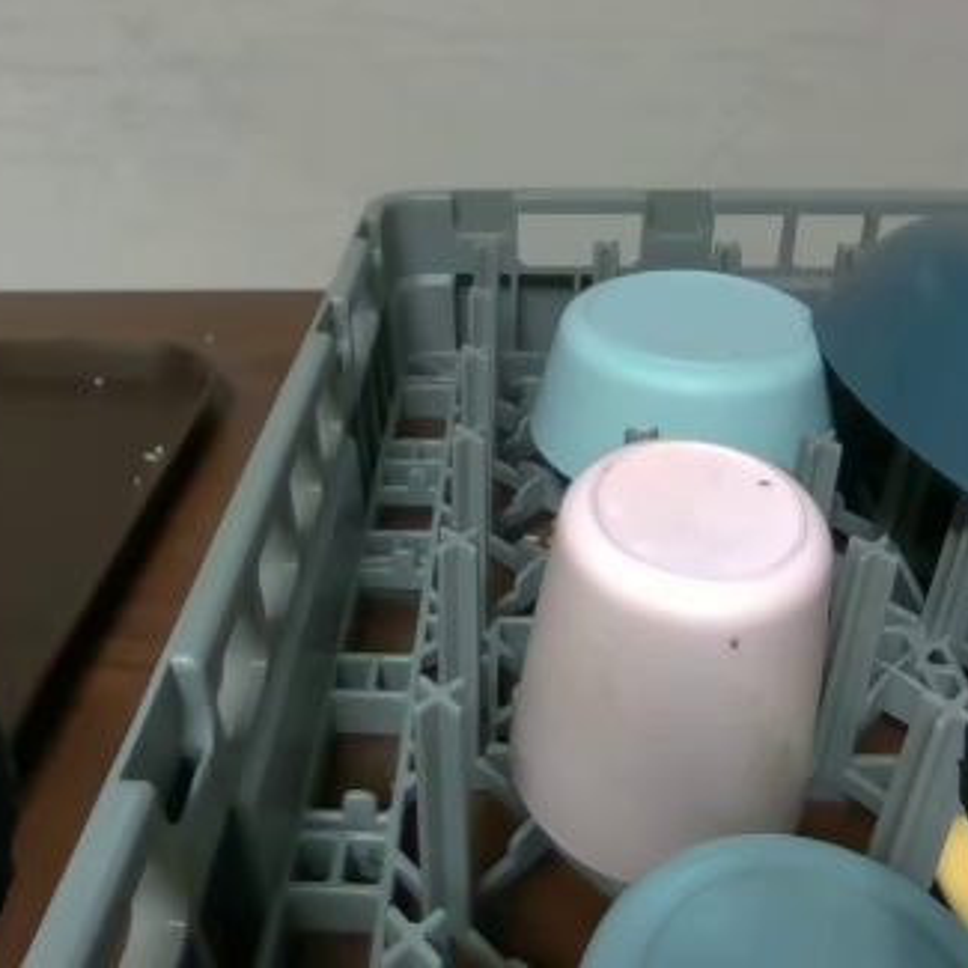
The approach-axis offset between the TCP and the white-pink cup at pixel (674, 656) is 7.9 centimeters.
The off-center distance of the white-pink cup at pixel (674, 656) from the gripper centerline is 3.9 centimeters right.
The forward offset of the small light blue cup at pixel (689, 361) from the gripper's fingertips along the gripper's pointing direction is 23.1 centimeters.
